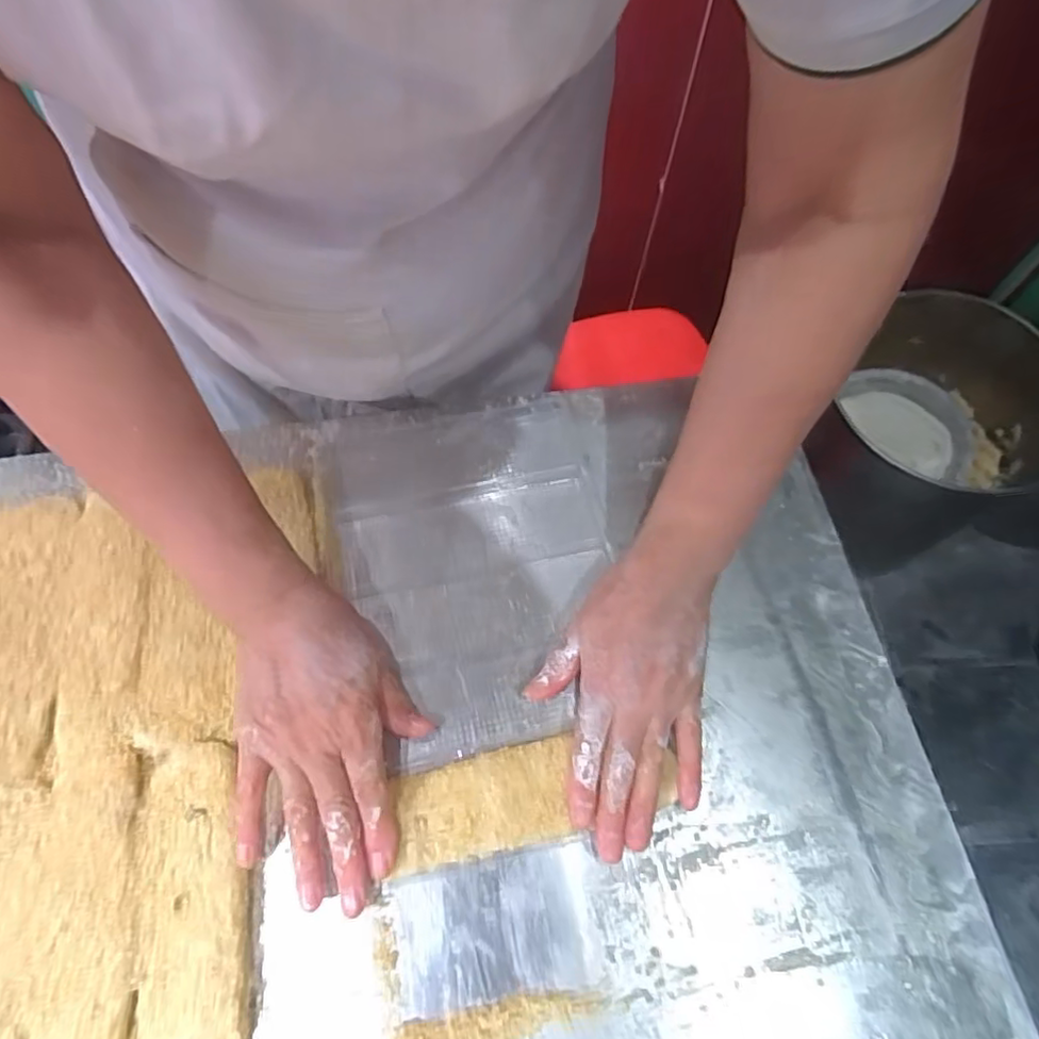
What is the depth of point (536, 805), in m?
0.40
